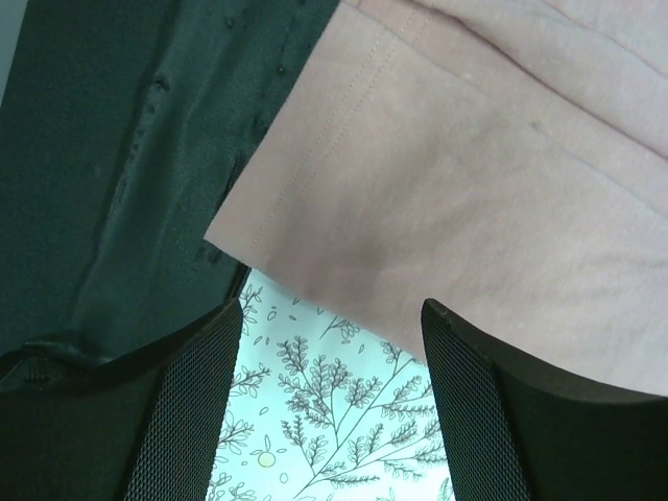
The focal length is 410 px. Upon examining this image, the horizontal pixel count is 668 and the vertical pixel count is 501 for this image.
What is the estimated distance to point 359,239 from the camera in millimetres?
177

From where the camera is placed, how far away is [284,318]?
19.0 centimetres

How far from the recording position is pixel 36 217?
181mm

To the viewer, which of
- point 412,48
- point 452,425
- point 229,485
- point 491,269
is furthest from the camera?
point 229,485

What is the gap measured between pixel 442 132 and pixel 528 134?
0.120 ft

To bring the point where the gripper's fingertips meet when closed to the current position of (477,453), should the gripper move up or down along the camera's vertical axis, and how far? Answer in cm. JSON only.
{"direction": "down", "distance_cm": 2.6}

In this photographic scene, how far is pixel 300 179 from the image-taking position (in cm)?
16.8

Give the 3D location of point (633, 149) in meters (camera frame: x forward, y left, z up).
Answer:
(0.170, -0.125, 0.044)

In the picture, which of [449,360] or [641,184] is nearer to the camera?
[449,360]

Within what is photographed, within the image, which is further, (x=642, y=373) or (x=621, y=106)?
(x=642, y=373)

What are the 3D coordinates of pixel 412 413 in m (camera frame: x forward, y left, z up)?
(0.200, -0.038, -0.078)

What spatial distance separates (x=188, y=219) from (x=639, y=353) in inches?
8.52

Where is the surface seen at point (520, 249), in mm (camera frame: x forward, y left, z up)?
(181, -82, 2)

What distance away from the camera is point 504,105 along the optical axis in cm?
16.8

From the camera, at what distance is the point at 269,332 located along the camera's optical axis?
7.53 inches

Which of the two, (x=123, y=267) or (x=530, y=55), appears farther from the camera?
(x=123, y=267)

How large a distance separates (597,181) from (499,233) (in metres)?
0.046

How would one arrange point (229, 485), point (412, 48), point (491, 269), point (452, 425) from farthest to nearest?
point (229, 485)
point (491, 269)
point (412, 48)
point (452, 425)

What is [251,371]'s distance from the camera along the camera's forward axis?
0.643ft

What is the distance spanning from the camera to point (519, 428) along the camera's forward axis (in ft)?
0.233

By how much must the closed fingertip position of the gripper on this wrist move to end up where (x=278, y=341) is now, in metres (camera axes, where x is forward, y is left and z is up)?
(0.043, 0.025, -0.021)

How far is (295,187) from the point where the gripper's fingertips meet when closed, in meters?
0.053

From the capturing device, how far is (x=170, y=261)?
0.185m

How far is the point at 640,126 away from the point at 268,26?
158 mm

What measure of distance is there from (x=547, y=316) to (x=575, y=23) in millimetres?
123

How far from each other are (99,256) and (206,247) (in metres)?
0.049

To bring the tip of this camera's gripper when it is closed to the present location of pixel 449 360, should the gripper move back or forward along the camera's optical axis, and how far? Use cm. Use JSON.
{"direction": "back", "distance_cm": 3.5}
